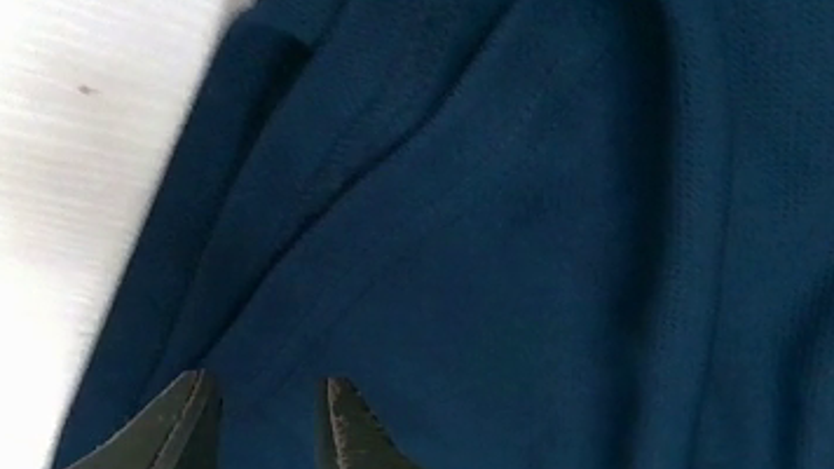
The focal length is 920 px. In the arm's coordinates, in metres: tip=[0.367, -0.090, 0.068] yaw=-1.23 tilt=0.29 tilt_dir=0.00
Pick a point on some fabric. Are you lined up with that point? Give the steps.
Fabric: at (624, 132)
Spot straight below the gripper: (247, 221)
Gap right in the picture: about 0.078 m
Gap up in the picture: about 0.018 m
Picture right, in the arm's axes = (cos(yaw), sin(yaw)) = (cos(-1.23), sin(-1.23)) = (0.334, -0.942)
Picture up, in the arm's axes = (-sin(yaw), cos(yaw)) = (0.942, 0.334)
Move = gap right * picture right + gap up * picture up = 0.078 * (0.334, -0.942) + 0.018 * (0.942, 0.334) = (0.043, -0.067) m
Target = tip + move = (0.367, -0.090) + (0.043, -0.067) = (0.410, -0.157) m
Length of the move = sqrt(0.043^2 + (-0.067)^2) = 0.080 m
Lined up (within 0.02 m)? 0.080 >= 0.02, so no
